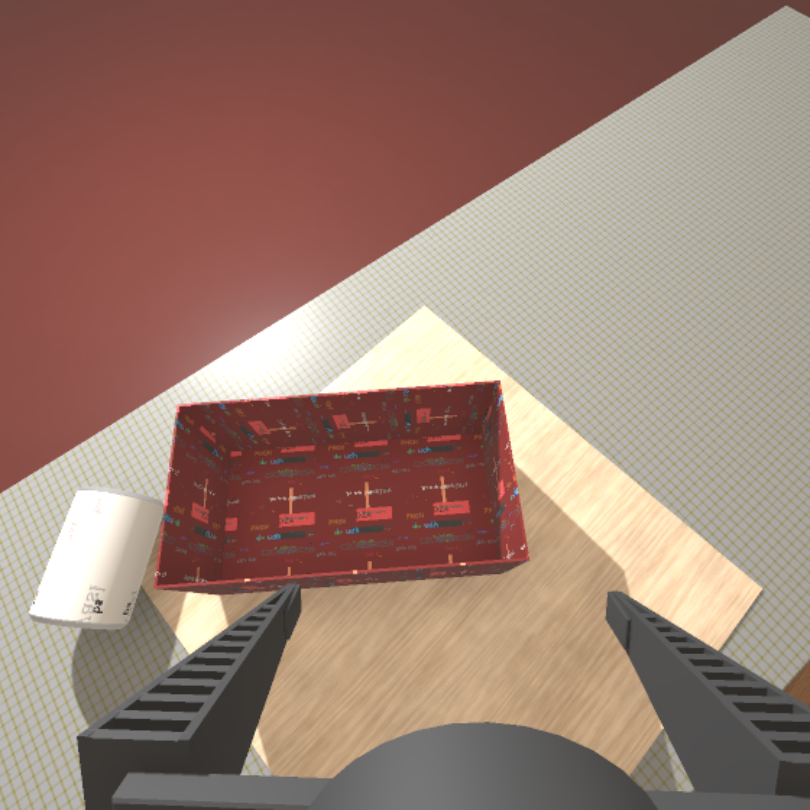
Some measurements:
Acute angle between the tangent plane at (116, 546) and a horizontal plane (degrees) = 44
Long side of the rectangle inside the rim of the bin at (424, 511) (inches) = 10
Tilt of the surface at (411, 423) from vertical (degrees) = 0
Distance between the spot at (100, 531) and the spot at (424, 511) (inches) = 11
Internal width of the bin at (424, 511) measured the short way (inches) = 5
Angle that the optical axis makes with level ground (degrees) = 67
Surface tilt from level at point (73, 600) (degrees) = 18
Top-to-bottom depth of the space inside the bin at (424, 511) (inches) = 5
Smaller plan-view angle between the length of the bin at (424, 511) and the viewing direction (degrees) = 89
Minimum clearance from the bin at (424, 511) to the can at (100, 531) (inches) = 2
